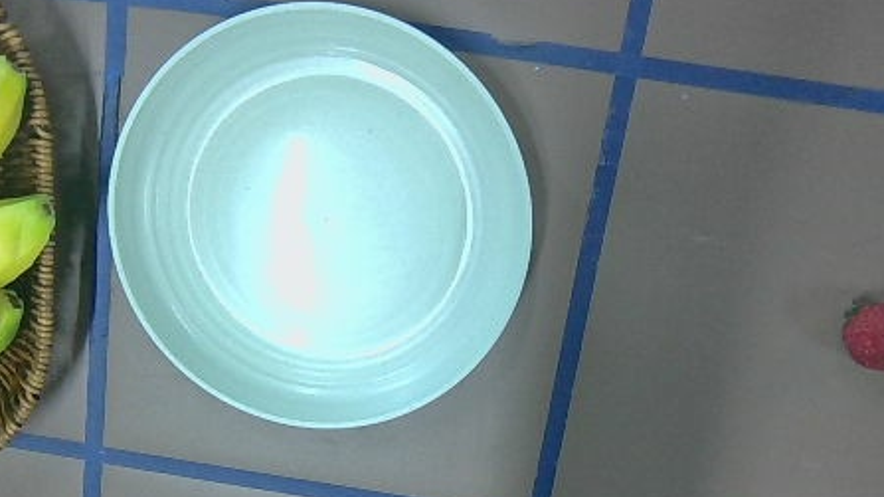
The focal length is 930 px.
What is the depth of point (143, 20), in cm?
43.3
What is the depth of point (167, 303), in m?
0.448
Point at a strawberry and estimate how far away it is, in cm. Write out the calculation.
Pixel: (877, 333)
Edges: (880, 303), (880, 369)
Size in the image = 369 - 303 = 66 px
Real size ≈ 3.0 cm
Distance = focal length · real size / size in the image = 930 · 3.0 / 66 = 42.3 cm
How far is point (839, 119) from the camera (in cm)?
42.0
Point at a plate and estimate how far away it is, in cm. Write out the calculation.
Pixel: (323, 204)
Edges: (320, 2), (320, 426)
Size in the image = 426 - 2 = 424 px
Real size ≈ 19.7 cm
Distance = focal length · real size / size in the image = 930 · 19.7 / 424 = 43.2 cm
